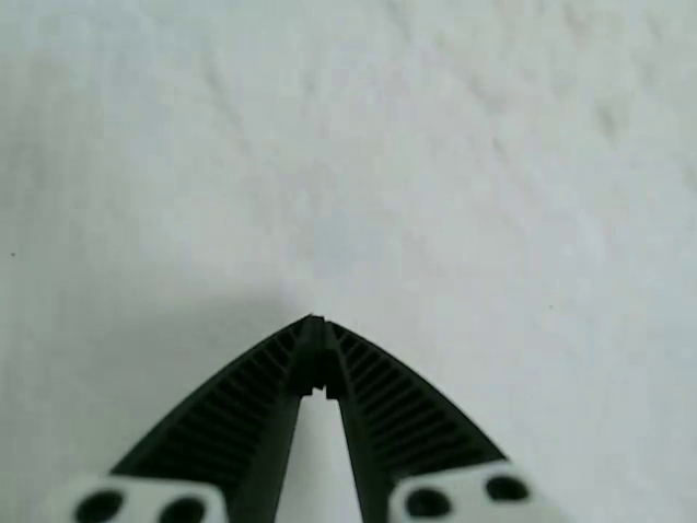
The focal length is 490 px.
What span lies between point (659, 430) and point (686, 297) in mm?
37

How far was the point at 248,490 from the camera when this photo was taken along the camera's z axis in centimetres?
7.8

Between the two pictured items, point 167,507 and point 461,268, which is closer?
point 167,507

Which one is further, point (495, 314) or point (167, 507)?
point (495, 314)

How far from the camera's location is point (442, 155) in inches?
5.64

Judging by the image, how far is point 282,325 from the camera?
0.14m

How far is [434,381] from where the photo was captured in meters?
0.14

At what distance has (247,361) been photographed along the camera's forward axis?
0.11 m

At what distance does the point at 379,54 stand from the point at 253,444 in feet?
0.38

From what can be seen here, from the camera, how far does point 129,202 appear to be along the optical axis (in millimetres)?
145

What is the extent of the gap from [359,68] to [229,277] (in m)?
0.07

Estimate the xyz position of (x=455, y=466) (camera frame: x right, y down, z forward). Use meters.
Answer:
(0.017, 0.033, 0.080)

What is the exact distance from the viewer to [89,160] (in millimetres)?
147

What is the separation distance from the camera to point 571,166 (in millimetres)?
142

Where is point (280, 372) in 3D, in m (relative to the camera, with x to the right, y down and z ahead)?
(-0.014, 0.024, 0.105)

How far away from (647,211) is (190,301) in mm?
131

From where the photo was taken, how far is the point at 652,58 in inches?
5.72

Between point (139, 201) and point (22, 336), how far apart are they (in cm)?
5.0

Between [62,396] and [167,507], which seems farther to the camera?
[62,396]

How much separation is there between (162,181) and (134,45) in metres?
0.04

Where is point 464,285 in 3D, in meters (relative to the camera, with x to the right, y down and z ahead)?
(0.032, 0.007, 0.138)
